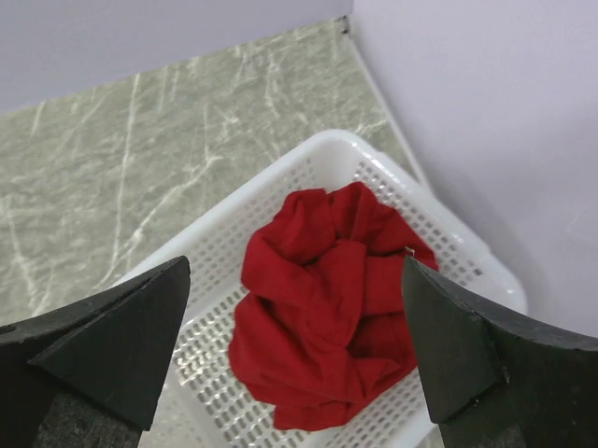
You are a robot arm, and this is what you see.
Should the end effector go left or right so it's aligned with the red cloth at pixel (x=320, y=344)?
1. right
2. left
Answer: 1.
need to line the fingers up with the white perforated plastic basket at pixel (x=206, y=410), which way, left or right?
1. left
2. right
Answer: 1.
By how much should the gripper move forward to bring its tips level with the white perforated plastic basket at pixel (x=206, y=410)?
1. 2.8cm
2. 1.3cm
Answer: 2.
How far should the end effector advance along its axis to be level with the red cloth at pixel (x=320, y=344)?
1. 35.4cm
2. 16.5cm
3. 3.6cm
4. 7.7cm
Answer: 3.
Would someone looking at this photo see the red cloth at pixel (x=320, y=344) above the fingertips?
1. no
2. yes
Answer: 1.
